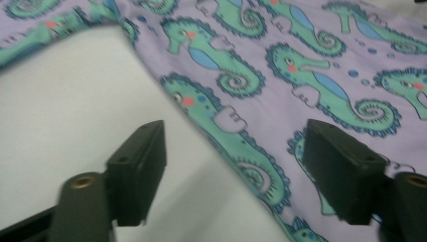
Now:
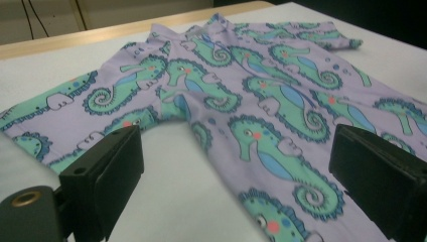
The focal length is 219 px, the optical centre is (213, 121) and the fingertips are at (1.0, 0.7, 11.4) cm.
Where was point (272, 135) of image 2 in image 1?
[206, 34]
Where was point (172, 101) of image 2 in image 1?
[101, 1]
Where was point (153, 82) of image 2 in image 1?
out of view
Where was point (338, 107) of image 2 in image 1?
[280, 8]
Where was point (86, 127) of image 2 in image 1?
[7, 29]
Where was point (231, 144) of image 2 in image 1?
[160, 40]
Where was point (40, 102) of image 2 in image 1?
out of view
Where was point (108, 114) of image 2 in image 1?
[33, 18]
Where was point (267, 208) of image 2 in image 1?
[185, 88]
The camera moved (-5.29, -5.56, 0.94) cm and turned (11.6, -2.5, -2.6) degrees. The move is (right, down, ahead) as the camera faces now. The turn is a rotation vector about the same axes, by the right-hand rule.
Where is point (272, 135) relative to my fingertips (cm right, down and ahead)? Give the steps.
In image 1: (206, 34)
Lens distortion: small
With the camera's turn undone = (206, 34) rotated by (-11.6, 2.5, 2.6) degrees = (218, 82)
Disparity in x = 218 - 272 = -54 px
Pixels from centre = 218 - 213 = 5 px
Depth = (focal length · move right - pixels from centre · move ahead) / disparity = (219 · (-5.29) - 5 · 0.94) / (-54) = (-1158.51 - 4.7) / (-54) = -1163.21 / (-54) = 21.5 cm
Right of the camera = (x - centre x) · depth / focal length = (272 - 213) · 21.5 / 219 = 5.8 cm
Down from the camera = (y - centre y) · depth / focal length = (135 - 121) · 21.5 / 219 = 1.4 cm
From the fingertips = (right, down, depth) - fingertips = (5.8, 1.4, 21.5) - (1.0, 0.7, 11.4) = (4.8, 0.7, 10.1) cm
Would the fingertips close on that exact spot? no
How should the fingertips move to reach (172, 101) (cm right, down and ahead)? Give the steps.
In image 1: (101, 1)
Lens distortion: small
With the camera's turn undone = (101, 1) rotated by (-11.6, 2.5, 2.6) degrees = (125, 51)
Disparity in y = 51 - 101 = -50 px
Pixels from centre = 51 - 121 = -70 px
Depth = (focal length · move down - pixels from centre · move ahead) / disparity = (219 · (-5.56) - (-70) · 0.94) / (-50) = (-1217.64 - (-65.8)) / (-50) = -1151.84 / (-50) = 23.0 cm
Right of the camera = (x - centre x) · depth / focal length = (172 - 213) · 23.0 / 219 = -4.3 cm
Down from the camera = (y - centre y) · depth / focal length = (101 - 121) · 23.0 / 219 = -2.1 cm
From the fingertips = (right, down, depth) - fingertips = (-4.3, -2.1, 23.0) - (1.0, 0.7, 11.4) = (-5.3, -2.8, 11.6) cm
Would the fingertips close on that exact spot? no
